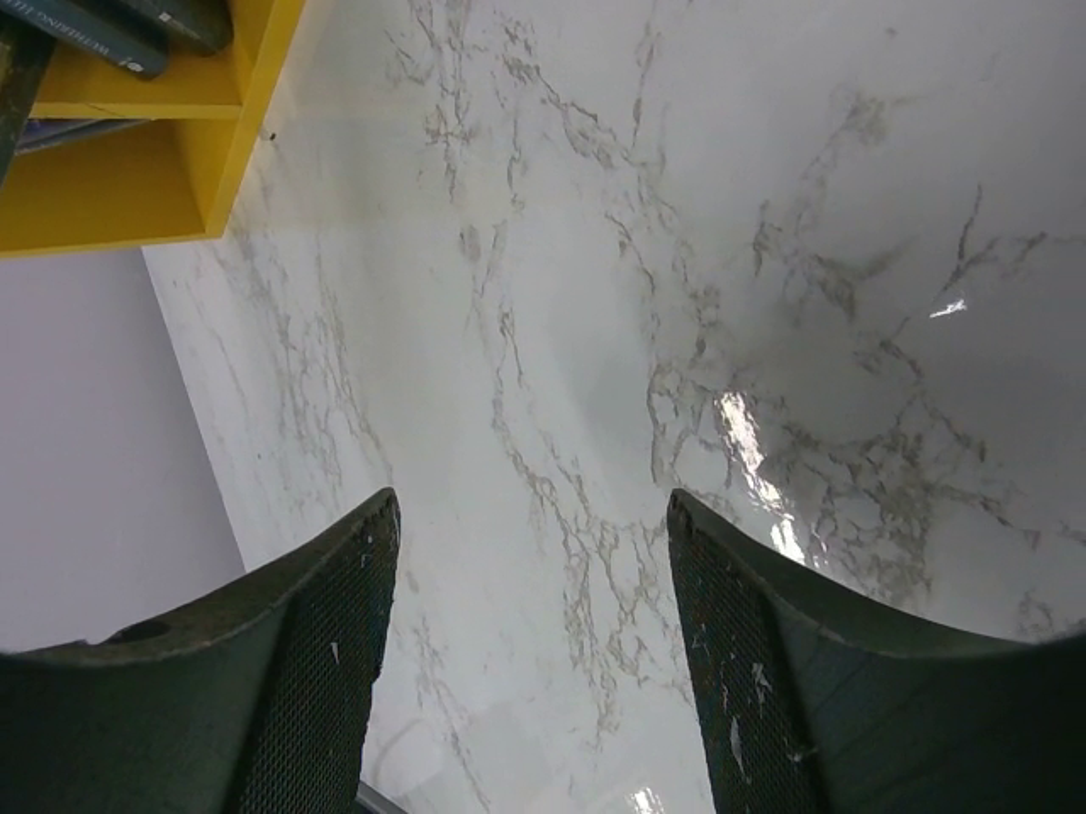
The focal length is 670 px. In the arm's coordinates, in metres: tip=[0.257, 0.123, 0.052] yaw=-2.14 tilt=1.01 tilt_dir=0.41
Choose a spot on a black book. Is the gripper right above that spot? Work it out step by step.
Black book: at (95, 26)
Spot straight below the gripper: (664, 451)
Error right in the picture ≈ -0.261 m
Error up in the picture ≈ 0.125 m
Picture right, in the arm's axes = (cos(yaw), sin(yaw)) = (cos(-2.14), sin(-2.14)) = (-0.539, -0.842)
Picture up, in the arm's axes = (-sin(yaw), cos(yaw)) = (0.842, -0.539)
Move = error right × picture right + error up × picture up = -0.261 × (-0.539, -0.842) + 0.125 × (0.842, -0.539) = (0.246, 0.152) m
New position = tip + move = (0.257, 0.123) + (0.246, 0.152) = (0.503, 0.275) m
Distance to move = √(0.246² + 0.152²) = 0.289 m
Lined up (within 0.02 m)? 0.289 ≥ 0.02, so no
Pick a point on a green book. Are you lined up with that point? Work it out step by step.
Green book: at (36, 51)
Spot straight below the gripper: (664, 451)
Error right in the picture ≈ -0.271 m
Error up in the picture ≈ 0.115 m
Picture right, in the arm's axes = (cos(yaw), sin(yaw)) = (cos(-2.14), sin(-2.14)) = (-0.539, -0.842)
Picture up, in the arm's axes = (-sin(yaw), cos(yaw)) = (0.842, -0.539)
Move = error right × picture right + error up × picture up = -0.271 × (-0.539, -0.842) + 0.115 × (0.842, -0.539) = (0.243, 0.166) m
New position = tip + move = (0.257, 0.123) + (0.243, 0.166) = (0.500, 0.289) m
Distance to move = √(0.243² + 0.166²) = 0.294 m
Lined up (within 0.02 m)? 0.294 ≥ 0.02, so no
